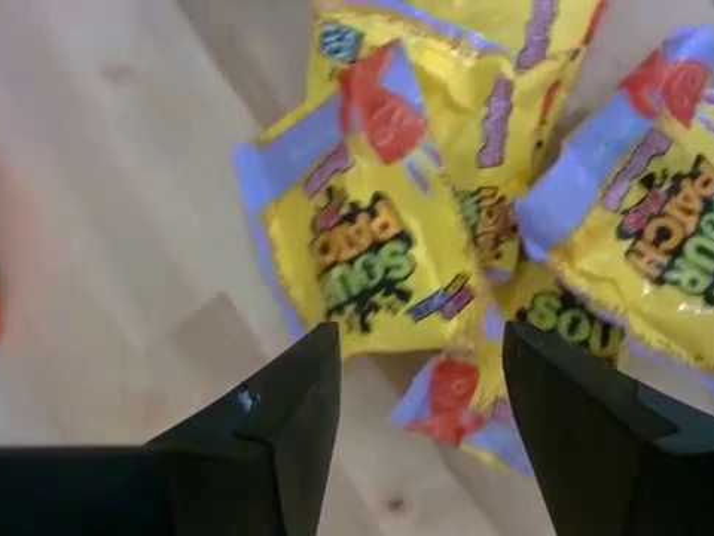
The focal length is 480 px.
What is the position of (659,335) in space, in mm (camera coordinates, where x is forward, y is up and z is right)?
(120, -18, 79)

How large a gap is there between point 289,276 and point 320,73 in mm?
63

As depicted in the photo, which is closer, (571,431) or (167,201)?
(571,431)

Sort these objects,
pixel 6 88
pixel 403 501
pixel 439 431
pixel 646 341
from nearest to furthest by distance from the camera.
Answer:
pixel 646 341
pixel 439 431
pixel 403 501
pixel 6 88

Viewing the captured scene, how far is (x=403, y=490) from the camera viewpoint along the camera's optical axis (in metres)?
0.162

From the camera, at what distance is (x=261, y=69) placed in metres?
0.165

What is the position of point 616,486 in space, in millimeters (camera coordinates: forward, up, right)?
(64, -30, 36)

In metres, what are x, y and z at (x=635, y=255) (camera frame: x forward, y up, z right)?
(0.124, 0.003, 0.074)

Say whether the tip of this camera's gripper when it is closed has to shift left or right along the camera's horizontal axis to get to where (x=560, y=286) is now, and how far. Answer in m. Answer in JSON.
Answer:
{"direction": "right", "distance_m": 0.039}

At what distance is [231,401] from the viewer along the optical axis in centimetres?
6.8

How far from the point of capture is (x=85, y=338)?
18.9 centimetres

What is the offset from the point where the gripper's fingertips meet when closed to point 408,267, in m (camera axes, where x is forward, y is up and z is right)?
(0.024, 0.018, -0.004)

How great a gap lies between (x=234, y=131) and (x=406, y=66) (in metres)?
0.069

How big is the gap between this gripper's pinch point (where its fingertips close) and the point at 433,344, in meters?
0.027

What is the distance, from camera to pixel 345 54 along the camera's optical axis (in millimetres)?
136

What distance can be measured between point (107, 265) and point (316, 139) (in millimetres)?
96

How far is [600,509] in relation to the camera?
6.8 cm

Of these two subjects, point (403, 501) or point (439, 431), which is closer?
point (439, 431)

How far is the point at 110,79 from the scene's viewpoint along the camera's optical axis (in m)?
0.179

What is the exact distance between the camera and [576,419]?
2.94 inches

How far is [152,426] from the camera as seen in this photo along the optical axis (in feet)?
0.604

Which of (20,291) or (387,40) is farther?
(20,291)

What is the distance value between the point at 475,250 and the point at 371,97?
5.0 centimetres

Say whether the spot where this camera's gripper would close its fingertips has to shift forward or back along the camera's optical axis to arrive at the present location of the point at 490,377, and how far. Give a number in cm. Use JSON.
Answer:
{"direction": "forward", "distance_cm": 2.6}

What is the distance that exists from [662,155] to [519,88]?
0.142 feet

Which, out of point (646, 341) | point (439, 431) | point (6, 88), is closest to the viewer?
point (646, 341)

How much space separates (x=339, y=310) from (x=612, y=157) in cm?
8.8
